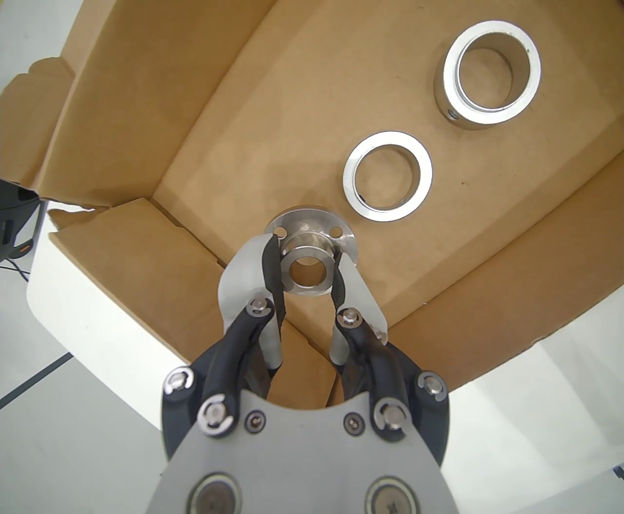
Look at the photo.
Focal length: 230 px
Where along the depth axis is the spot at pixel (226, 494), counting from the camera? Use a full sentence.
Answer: In this image, the depth of the spot at pixel (226, 494) is roughly 4.6 cm.
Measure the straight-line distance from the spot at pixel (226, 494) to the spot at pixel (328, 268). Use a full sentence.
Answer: In the real scene, the spot at pixel (226, 494) and the spot at pixel (328, 268) are separated by 9.3 cm, point to point.
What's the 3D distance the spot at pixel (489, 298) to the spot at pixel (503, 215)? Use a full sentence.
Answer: The estimated distance from the spot at pixel (503, 215) to the spot at pixel (489, 298) is 5.1 cm.
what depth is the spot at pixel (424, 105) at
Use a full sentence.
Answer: Looking through the camera, the spot at pixel (424, 105) is about 12.6 cm away.
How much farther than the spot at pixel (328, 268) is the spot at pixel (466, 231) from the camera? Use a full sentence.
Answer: The difference in camera distance, the spot at pixel (466, 231) minus the spot at pixel (328, 268), is 2.2 cm.
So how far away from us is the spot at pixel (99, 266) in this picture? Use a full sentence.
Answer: The depth at the spot at pixel (99, 266) is 13.1 cm.
